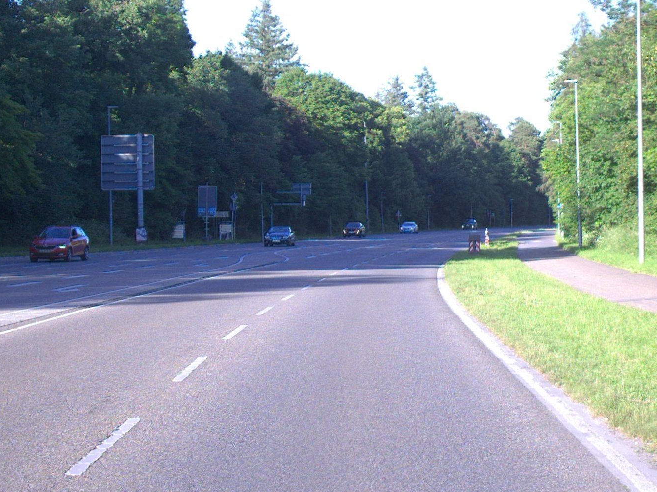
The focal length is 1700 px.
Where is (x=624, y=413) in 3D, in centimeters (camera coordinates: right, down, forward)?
(228, 129, 1306)

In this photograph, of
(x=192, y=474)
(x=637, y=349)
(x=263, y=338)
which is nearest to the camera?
(x=192, y=474)

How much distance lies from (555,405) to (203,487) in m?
5.25

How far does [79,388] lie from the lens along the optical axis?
15451mm

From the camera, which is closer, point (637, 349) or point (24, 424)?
point (24, 424)

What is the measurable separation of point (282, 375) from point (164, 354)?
303cm

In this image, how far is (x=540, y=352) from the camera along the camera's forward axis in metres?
19.2

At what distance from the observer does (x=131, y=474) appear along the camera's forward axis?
10.2 m

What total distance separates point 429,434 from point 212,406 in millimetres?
2494

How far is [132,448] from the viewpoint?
1144cm

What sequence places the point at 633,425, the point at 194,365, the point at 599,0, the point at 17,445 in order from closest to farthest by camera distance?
the point at 17,445, the point at 633,425, the point at 194,365, the point at 599,0

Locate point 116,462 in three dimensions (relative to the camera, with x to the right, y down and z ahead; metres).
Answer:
(-1.33, 1.35, 10.67)

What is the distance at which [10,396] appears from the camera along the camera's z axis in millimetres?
14726

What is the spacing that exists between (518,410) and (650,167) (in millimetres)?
51362

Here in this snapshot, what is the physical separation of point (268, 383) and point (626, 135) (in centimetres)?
5601

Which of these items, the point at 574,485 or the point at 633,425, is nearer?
the point at 574,485

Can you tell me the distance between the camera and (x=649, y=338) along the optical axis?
22.4 m

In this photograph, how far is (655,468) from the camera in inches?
427

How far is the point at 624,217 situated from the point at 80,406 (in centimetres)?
6588

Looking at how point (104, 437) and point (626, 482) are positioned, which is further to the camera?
point (104, 437)

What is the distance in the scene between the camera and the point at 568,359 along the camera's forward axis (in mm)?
18253

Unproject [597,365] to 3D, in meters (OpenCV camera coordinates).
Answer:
(2.84, 1.25, 17.82)

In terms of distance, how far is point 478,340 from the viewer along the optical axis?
22.1m
